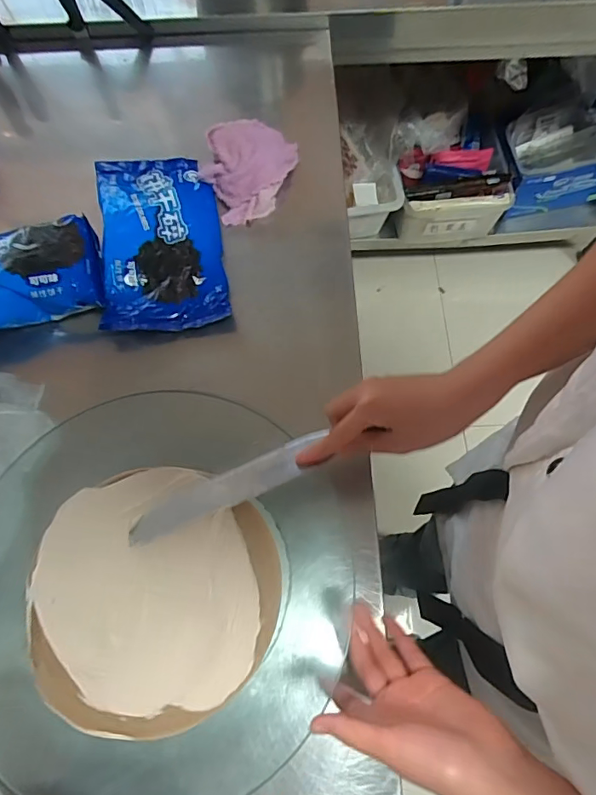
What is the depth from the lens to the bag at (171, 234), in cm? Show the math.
Opposite edges: (163, 159), (162, 332)
True size parallel to the image plane ≈ 21.4 cm
Apparent size = √((163 - 162)² + (332 - 159)²) = 173 px
Focal length ≈ 490 px
Depth = focal length × true size / apparent size = 490 × 21.4 / 173 = 60.6 cm
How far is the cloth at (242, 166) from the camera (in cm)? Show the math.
Opposite edges: (245, 119), (245, 225)
True size parallel to the image plane ≈ 13.7 cm
Apparent size = 225 - 119 = 106 px
Depth = focal length × true size / apparent size = 490 × 13.7 / 106 = 63.3 cm
